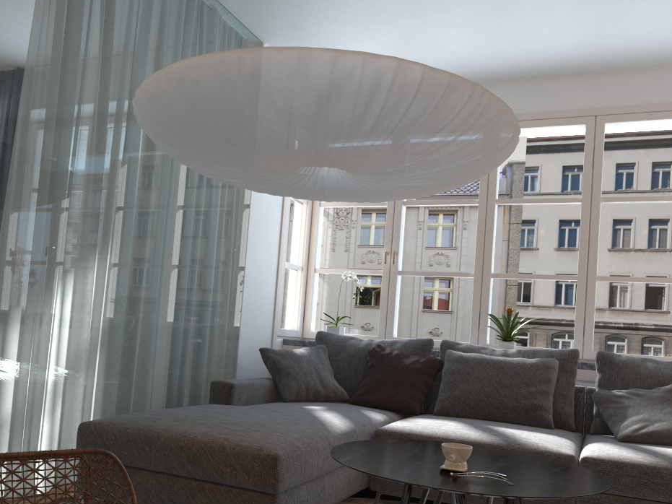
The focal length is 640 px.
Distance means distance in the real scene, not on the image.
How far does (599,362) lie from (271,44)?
293 cm

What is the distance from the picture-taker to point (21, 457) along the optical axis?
1.73 m

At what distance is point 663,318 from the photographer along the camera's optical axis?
170ft

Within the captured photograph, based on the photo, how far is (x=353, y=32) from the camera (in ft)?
13.8

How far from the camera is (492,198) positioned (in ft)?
15.2

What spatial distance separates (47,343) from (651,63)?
13.2 feet

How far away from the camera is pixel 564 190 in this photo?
58109 millimetres

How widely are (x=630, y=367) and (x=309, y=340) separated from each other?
7.76 feet

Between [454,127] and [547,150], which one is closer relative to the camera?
[454,127]

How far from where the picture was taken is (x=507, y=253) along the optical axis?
59048mm

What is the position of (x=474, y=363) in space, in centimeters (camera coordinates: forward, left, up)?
(373, -82, -66)

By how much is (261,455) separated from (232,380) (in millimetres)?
1314

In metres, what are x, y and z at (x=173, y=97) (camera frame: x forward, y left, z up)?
(2.07, 0.52, 0.49)

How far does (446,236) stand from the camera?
204ft

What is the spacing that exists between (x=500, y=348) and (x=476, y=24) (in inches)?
80.1

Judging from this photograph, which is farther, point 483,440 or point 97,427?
point 483,440

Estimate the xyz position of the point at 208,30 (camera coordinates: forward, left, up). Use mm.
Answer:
(3839, 747, 1286)

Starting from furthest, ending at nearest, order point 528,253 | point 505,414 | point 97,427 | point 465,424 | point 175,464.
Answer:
point 528,253, point 505,414, point 465,424, point 97,427, point 175,464

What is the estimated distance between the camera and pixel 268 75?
1885 millimetres

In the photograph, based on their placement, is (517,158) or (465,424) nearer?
(465,424)

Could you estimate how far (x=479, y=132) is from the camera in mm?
2144

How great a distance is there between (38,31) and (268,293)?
2.31m

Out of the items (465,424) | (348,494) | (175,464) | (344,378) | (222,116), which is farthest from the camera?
(344,378)
